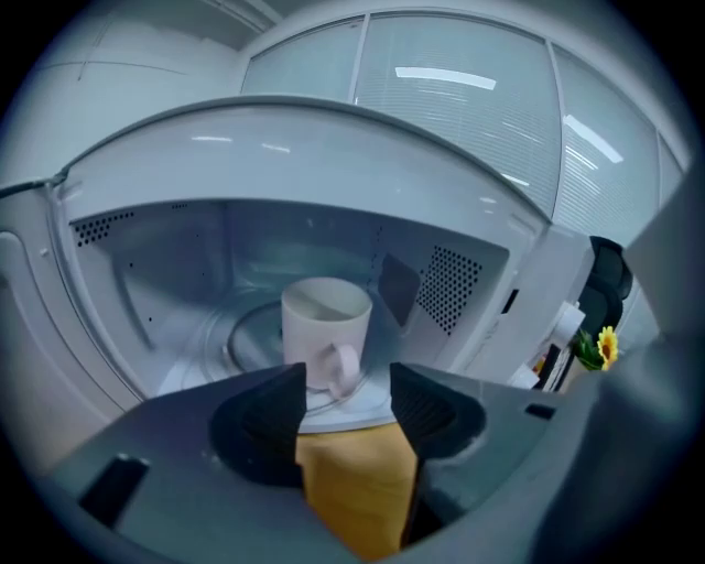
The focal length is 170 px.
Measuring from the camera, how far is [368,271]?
12.89 inches

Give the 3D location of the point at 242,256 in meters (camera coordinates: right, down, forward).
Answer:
(-0.216, -0.051, 0.296)

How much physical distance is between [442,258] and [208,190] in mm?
161

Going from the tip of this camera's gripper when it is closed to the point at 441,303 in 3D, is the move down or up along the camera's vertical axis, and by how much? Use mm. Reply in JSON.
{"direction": "up", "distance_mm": 34}

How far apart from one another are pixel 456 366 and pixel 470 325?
0.043 metres

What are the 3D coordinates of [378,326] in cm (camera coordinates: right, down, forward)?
(4.2, 7.0, 25.0)

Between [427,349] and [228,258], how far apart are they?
354 mm

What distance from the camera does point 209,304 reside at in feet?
0.732

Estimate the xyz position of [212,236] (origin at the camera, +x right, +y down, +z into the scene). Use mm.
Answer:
(-237, -77, 230)

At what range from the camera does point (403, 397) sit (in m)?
0.075

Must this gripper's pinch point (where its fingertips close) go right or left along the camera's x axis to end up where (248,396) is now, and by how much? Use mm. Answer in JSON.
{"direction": "left", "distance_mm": 45}

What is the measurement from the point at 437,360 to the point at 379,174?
0.150 metres

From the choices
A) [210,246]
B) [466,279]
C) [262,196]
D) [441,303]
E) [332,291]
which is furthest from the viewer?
[210,246]

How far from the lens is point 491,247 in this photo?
8.8cm

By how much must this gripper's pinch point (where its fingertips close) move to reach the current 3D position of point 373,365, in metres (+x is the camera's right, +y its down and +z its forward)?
(0.021, 0.053, 0.086)

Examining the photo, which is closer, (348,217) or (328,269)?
(348,217)

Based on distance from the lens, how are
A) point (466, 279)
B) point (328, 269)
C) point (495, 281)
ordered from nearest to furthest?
point (495, 281) < point (466, 279) < point (328, 269)

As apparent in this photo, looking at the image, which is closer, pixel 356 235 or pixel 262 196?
pixel 262 196

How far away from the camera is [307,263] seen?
1.087ft

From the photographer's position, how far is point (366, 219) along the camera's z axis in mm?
305

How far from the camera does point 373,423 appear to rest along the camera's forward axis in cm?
14.3

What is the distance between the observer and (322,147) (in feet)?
0.137

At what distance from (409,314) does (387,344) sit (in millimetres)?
62

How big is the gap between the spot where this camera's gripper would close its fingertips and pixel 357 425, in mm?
98

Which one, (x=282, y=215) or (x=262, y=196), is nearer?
(x=262, y=196)

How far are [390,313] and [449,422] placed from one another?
0.185 meters

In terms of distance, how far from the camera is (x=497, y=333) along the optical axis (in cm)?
10.8
